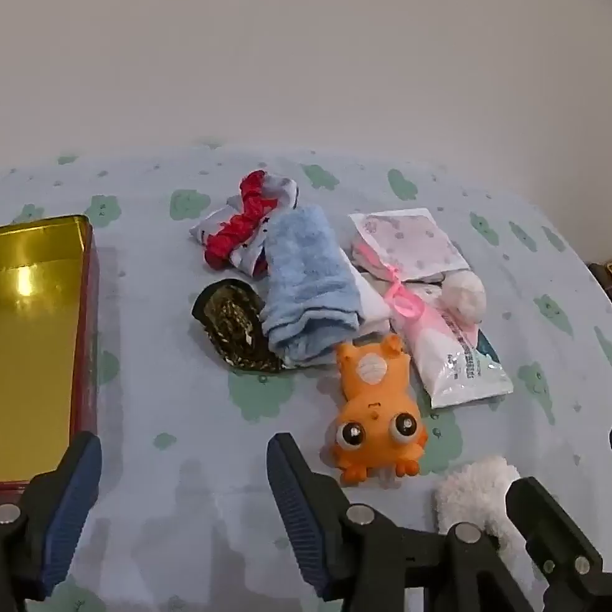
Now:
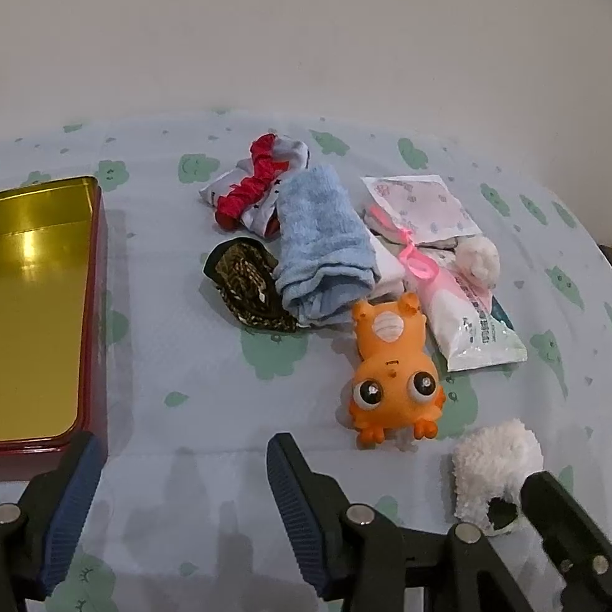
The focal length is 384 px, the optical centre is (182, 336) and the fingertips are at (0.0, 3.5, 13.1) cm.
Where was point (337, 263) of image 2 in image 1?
[321, 306]
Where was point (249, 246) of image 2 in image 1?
[237, 288]
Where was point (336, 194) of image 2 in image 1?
[323, 236]
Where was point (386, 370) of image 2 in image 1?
[368, 412]
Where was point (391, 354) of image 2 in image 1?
[374, 396]
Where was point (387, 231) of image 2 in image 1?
[374, 268]
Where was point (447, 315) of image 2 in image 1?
[431, 354]
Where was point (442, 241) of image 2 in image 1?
[429, 276]
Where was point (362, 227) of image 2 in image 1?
[348, 269]
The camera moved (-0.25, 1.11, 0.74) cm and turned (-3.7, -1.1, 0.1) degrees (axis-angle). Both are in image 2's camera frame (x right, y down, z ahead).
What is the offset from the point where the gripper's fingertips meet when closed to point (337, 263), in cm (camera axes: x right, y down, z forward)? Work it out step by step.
Same point in image 1: (321, 306)
Lens distortion: too large to triangulate
Depth ≈ 21.0 cm
Right of the camera ≈ 9.1 cm
Down from the camera ≈ -4.3 cm
Offset = (right, down, depth) − fingertips = (9.1, -4.3, 21.0) − (0.0, 3.5, 13.1) = (9.1, -7.8, 7.9) cm
Is that point where the fingertips would close? no
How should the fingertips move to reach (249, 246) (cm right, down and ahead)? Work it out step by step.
Same point in image 1: (237, 288)
Lens distortion: too large to triangulate
Depth ≈ 26.2 cm
Right of the camera ≈ 4.7 cm
Down from the camera ≈ -6.4 cm
Offset = (right, down, depth) − fingertips = (4.7, -6.4, 26.2) − (0.0, 3.5, 13.1) = (4.7, -9.9, 13.1) cm
Is that point where the fingertips would close? no
